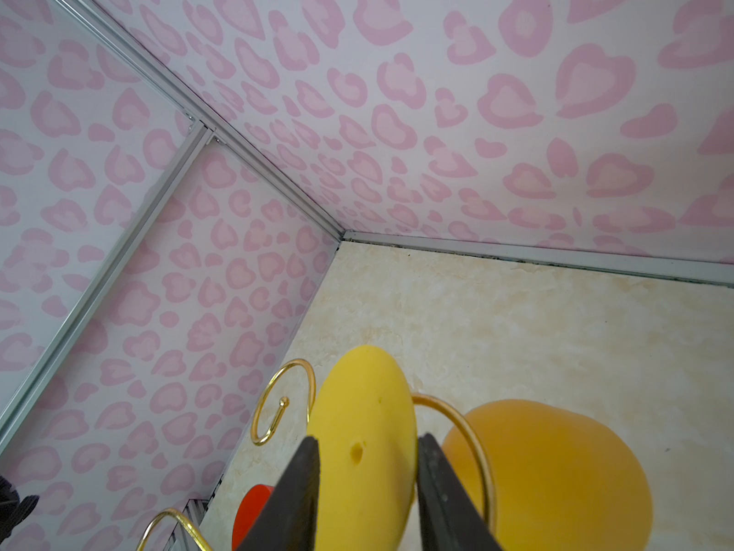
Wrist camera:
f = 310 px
Q: So how far is the spot at pixel (15, 482) from the spot at pixel (111, 86)? Answer in cm. Tell me briefly.
A: Estimated: 68.7 centimeters.
Q: The spot at pixel (595, 103) is how far from the camera? Answer in cm. Tell me briefly.
A: 27.5 centimeters or so.
Q: Which one's further back, the spot at pixel (20, 380) or the spot at pixel (212, 340)? Tell me briefly.
A: The spot at pixel (212, 340), by depth.
Q: How distant is the spot at pixel (595, 103) from the spot at pixel (152, 244)? Answer in cm. Answer in a sentence.
A: It comes to 73.2 centimeters.
Q: Estimate the distance between the camera and the spot at pixel (111, 86). Answer in cm. Tell me briefly.
A: Close to 54.4 centimeters.
